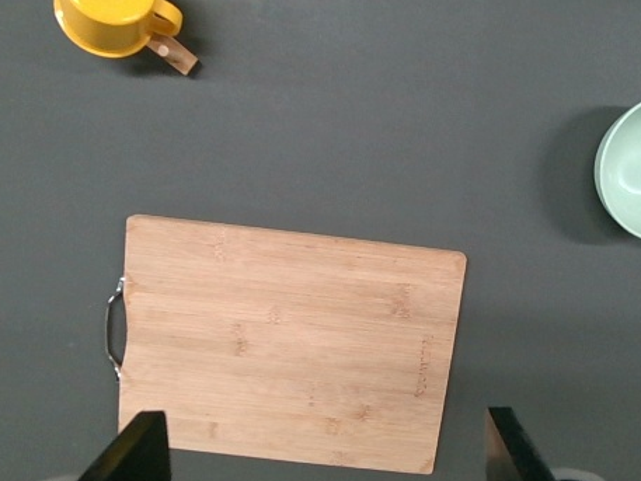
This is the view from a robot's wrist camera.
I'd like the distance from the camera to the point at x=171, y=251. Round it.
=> It's about 54 cm away.
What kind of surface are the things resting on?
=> They are resting on a plain, dark grey flat surface.
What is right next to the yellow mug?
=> A small piece of light brown wood is next to the yellow mug, by its handle.
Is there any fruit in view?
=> No, there is no fruit in view.
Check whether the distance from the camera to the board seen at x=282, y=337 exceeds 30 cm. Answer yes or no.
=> yes
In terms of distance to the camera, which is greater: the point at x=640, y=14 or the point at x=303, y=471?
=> I'd go with the point at x=303, y=471.
